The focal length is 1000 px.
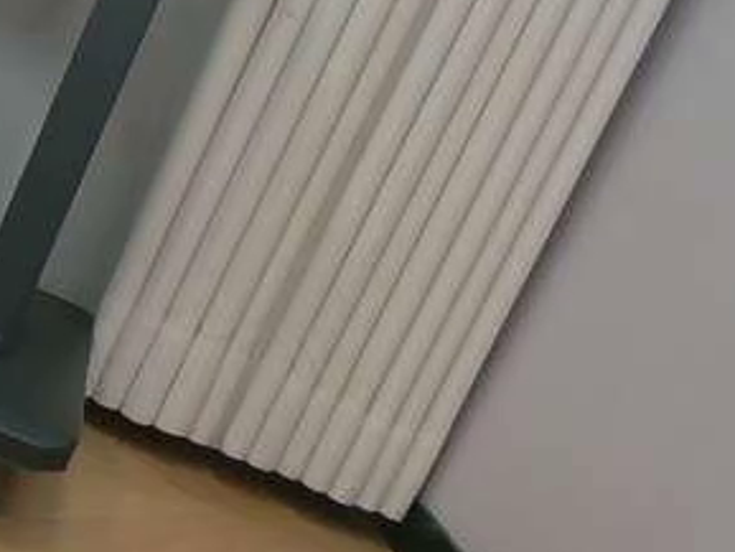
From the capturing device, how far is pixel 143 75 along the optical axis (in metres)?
1.032

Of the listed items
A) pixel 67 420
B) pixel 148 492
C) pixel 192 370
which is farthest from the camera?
pixel 192 370

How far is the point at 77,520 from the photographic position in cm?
71.7

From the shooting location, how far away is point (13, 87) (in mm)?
1007

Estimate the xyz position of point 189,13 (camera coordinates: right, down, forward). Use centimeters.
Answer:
(-18.3, -26.5, 104.0)

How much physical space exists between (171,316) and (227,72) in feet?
0.747

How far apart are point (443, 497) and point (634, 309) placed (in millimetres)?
275

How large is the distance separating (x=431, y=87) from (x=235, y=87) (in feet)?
0.591

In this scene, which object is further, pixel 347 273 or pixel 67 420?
pixel 347 273

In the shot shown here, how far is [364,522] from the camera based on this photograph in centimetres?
109.8

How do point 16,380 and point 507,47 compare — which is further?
point 507,47

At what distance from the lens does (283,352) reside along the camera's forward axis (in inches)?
38.14

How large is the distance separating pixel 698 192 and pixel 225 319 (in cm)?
42.0

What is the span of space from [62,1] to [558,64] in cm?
48.4

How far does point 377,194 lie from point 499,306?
0.170 m

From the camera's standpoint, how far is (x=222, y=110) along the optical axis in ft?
3.037

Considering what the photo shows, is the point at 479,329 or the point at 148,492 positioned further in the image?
the point at 479,329

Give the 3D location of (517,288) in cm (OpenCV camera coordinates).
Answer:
(14.3, 1.6, 102.7)

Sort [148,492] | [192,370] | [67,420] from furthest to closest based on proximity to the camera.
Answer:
[192,370] > [148,492] > [67,420]

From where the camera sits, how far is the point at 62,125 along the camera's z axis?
72.2 cm

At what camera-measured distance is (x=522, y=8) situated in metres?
0.977

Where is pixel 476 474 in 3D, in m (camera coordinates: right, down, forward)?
(0.106, 0.196, 0.995)

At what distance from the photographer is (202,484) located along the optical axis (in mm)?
943
